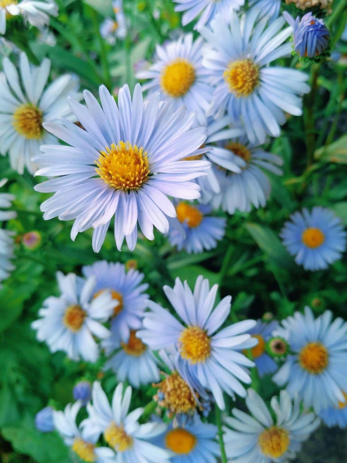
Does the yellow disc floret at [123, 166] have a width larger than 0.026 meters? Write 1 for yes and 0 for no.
0
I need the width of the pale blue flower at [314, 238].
Best guess: 0.027 meters.
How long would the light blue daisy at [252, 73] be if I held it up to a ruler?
Roughly 0.041 meters.
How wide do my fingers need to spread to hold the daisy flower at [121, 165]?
That'd be about 0.043 meters.
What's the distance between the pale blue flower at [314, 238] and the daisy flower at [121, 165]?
0.126 meters
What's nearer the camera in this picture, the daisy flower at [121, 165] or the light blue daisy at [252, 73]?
That would be the daisy flower.
